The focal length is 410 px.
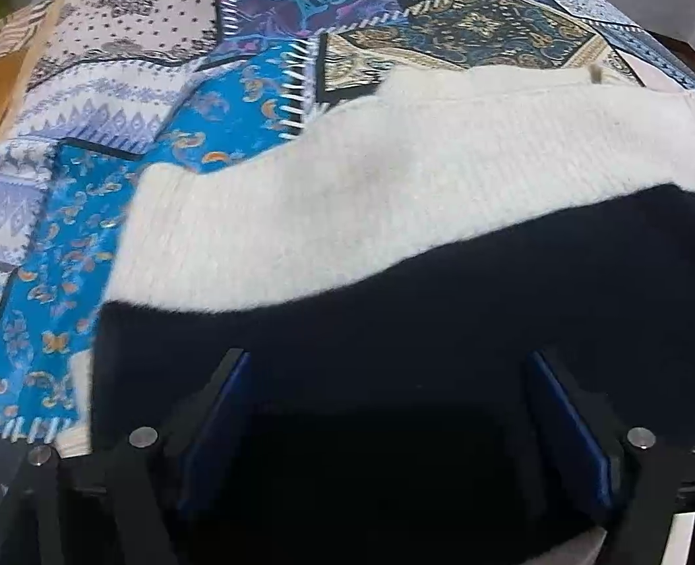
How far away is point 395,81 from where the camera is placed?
0.177 meters

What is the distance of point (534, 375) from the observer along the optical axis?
102mm

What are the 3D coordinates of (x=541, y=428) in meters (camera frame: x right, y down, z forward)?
(0.051, 0.041, 0.096)

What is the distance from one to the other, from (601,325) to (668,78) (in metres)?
0.309

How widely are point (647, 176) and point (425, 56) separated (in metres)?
0.149

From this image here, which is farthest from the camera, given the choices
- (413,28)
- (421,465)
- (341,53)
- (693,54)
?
(693,54)

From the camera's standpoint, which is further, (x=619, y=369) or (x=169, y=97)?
(x=169, y=97)

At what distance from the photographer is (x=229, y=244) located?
14.2cm

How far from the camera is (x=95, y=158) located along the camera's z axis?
0.278 meters

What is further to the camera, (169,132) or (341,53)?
(341,53)

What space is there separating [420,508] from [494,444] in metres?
0.028

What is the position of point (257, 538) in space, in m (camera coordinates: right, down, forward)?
(-0.026, 0.070, 0.093)

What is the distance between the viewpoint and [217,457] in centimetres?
8.6

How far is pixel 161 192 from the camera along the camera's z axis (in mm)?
149

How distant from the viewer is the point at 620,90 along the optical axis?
17.0 cm

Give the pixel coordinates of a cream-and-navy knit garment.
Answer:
[390,192]

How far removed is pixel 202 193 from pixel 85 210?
197 millimetres

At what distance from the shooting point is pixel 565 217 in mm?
141
